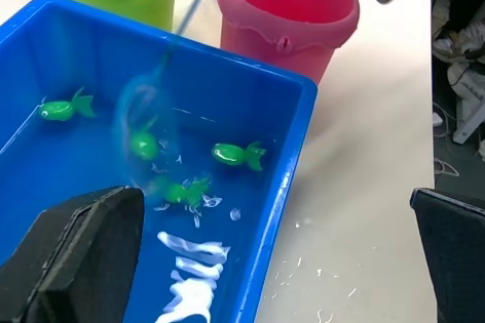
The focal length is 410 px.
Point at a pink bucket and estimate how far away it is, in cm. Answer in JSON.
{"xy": [283, 22], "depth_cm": 25.6}
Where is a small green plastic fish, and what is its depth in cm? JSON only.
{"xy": [54, 110], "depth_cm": 27.5}
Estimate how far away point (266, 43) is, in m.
0.268
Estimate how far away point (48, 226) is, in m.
0.067
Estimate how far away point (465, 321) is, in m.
0.077
